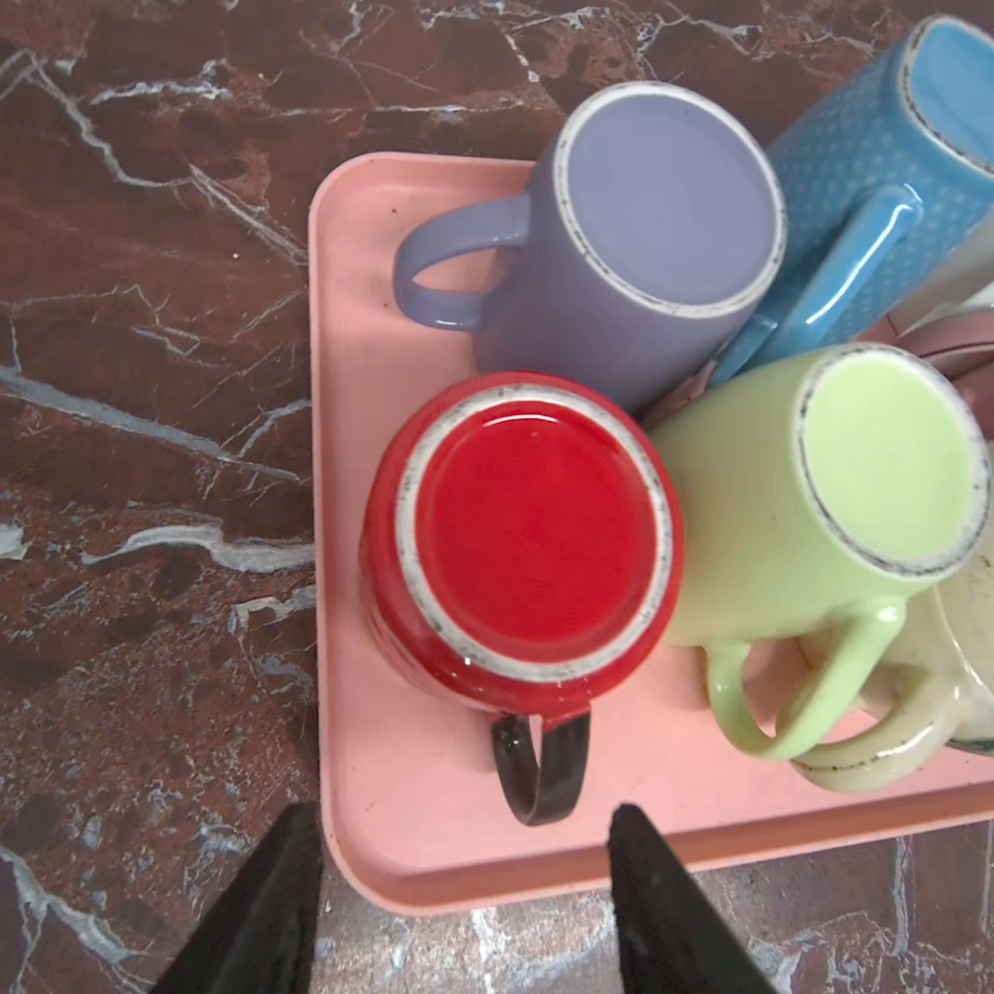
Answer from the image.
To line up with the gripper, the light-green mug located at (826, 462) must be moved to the left in this image.
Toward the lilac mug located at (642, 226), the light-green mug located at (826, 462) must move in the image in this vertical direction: up.
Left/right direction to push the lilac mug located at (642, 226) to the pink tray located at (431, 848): left.
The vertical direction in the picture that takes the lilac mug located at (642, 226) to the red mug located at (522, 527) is down.
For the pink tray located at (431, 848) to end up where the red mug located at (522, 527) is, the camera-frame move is 2.6cm to the right, 10.5cm up and 5.7cm back.
